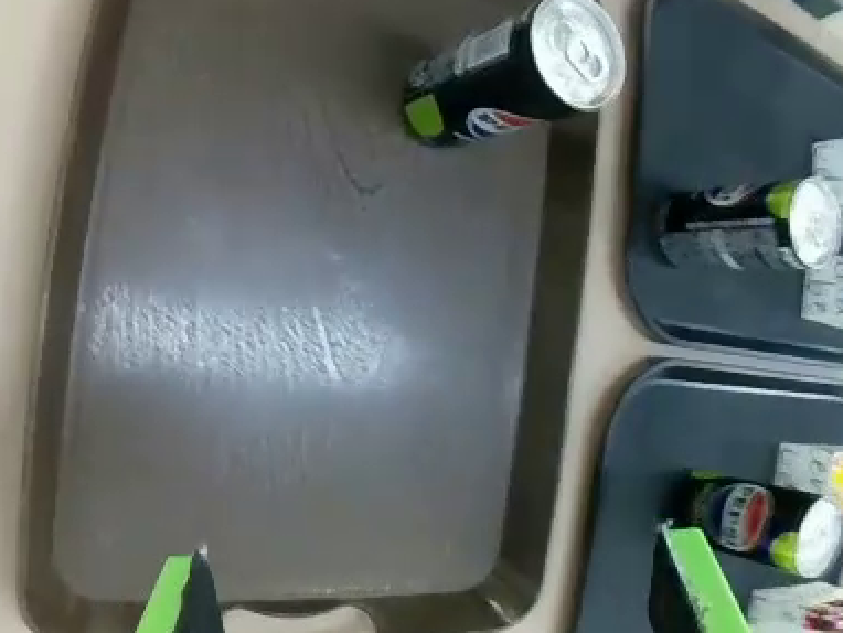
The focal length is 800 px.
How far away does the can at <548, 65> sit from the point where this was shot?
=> 31.6 cm
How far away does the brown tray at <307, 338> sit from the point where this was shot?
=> 39.5 cm
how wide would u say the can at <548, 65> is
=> 4.7 cm
